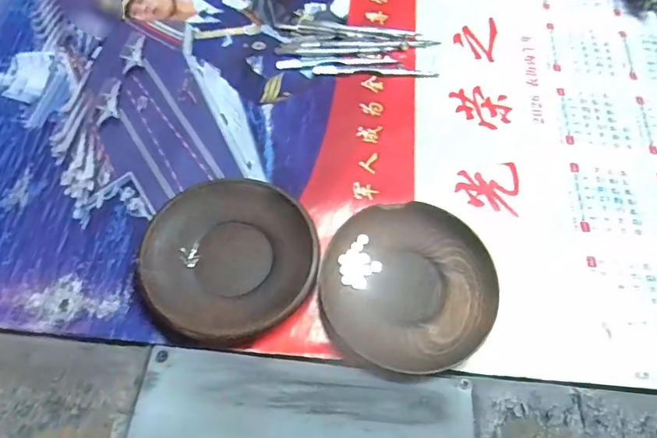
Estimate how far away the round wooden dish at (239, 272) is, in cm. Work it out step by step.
Opposite edges: (137, 261), (319, 261)
Physical size: about 12.2 cm
Size in pixels = 319 - 137 = 182 px
Focal length: about 470 px
Distance = focal length * physical size / size in pixels = 470 * 12.2 / 182 = 31.5 cm
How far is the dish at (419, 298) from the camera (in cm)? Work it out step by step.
Opposite edges: (318, 288), (499, 288)
Physical size: about 12.3 cm
Size in pixels = 499 - 318 = 181 px
Distance = focal length * physical size / size in pixels = 470 * 12.3 / 181 = 31.9 cm
